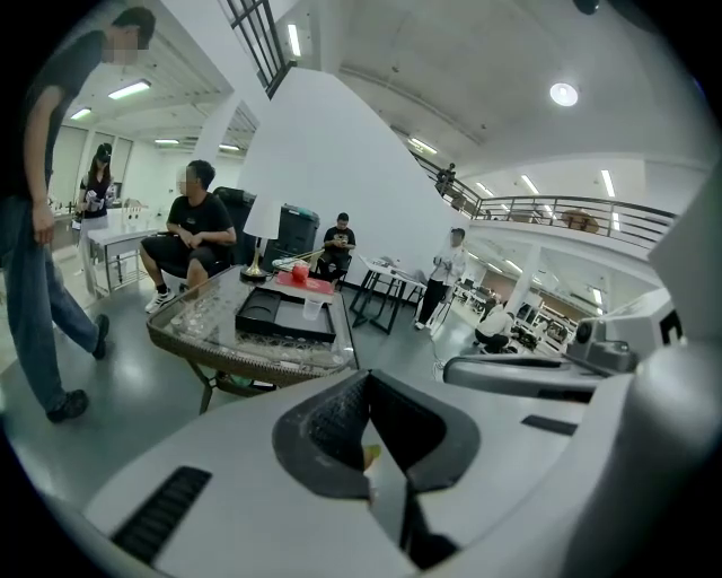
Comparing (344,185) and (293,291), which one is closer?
(293,291)

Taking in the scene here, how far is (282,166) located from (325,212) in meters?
1.05

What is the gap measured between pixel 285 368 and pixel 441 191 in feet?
17.82

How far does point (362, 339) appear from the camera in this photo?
1.82 metres

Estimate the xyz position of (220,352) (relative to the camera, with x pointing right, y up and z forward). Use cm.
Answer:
(-34.2, -15.4, 32.5)

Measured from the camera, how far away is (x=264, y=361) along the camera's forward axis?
1.195 feet

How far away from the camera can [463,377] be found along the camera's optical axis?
3.67 inches

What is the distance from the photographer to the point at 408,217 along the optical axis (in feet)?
9.74

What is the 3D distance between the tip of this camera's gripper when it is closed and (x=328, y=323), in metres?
0.54

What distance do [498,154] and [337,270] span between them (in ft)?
17.12

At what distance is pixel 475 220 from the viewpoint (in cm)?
436.5

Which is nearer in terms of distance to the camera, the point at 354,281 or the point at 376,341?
the point at 376,341

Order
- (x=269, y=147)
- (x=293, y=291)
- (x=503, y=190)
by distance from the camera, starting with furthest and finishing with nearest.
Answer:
1. (x=503, y=190)
2. (x=269, y=147)
3. (x=293, y=291)

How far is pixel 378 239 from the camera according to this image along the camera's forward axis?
3.00 m

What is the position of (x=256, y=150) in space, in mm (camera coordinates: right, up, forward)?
(-1734, 2255, 2053)

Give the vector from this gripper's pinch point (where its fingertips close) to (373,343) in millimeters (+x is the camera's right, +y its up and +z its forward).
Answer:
(110, -549, 1703)

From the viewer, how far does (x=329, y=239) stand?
2.65 metres

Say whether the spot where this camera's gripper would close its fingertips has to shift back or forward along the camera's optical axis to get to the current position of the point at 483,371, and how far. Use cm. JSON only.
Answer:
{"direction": "back", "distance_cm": 2.4}

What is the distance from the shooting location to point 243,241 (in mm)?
1935

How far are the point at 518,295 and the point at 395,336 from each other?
10.017ft

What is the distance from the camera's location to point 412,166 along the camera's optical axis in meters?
2.64

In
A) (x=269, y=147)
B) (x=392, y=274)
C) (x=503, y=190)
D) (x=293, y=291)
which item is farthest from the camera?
(x=503, y=190)

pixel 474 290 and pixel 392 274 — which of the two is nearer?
pixel 392 274

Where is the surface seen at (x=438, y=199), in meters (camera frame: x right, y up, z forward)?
(1.473, 1.762, 2.966)

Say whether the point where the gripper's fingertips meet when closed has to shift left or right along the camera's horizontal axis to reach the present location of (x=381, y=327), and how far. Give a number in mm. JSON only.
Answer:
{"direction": "right", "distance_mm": 231}

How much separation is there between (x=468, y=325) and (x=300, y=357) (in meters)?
4.36

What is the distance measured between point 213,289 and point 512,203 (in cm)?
595.8
